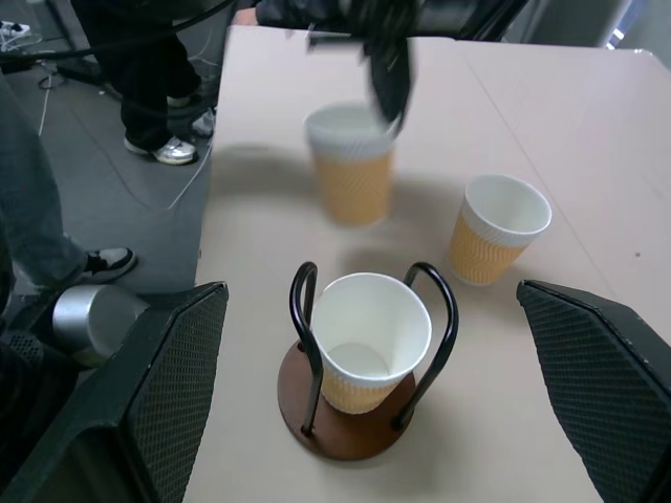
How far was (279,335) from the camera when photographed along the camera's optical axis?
1.104 feet

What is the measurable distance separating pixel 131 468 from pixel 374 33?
0.284 meters

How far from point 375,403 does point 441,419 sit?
0.208ft

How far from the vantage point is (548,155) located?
536 mm

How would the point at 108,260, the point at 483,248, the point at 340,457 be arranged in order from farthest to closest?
the point at 108,260, the point at 483,248, the point at 340,457

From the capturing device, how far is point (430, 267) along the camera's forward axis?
0.827ft

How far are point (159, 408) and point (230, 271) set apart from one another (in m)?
0.313

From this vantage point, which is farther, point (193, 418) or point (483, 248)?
point (483, 248)

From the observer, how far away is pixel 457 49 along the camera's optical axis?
2.299 feet

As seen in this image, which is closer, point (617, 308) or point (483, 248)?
point (617, 308)

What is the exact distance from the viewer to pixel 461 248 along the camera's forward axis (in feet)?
1.204

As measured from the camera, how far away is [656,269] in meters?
0.428

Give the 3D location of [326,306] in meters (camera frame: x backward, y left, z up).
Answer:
(-0.269, 0.002, -0.036)

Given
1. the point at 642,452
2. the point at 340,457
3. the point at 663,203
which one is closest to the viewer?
the point at 642,452

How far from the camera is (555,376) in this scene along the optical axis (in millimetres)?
88

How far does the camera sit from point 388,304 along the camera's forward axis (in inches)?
10.72

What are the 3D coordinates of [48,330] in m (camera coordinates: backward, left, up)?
(-0.422, 0.292, -0.082)

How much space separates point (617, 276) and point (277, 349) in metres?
0.350

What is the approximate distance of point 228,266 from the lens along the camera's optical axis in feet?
1.232

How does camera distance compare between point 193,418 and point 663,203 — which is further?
point 663,203

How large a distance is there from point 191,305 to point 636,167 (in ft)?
2.122

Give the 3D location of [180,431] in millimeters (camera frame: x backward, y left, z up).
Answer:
(-72, 26, -32)

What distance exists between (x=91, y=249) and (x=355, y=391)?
1337 millimetres
